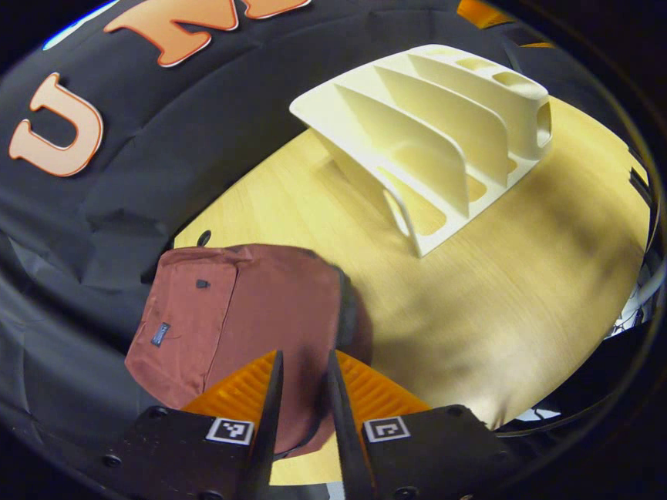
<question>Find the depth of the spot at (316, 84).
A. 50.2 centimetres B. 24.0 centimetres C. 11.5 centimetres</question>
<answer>A</answer>
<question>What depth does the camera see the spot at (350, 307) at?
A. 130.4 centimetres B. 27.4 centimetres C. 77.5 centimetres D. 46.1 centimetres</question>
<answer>B</answer>
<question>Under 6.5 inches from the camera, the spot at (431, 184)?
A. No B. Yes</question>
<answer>A</answer>
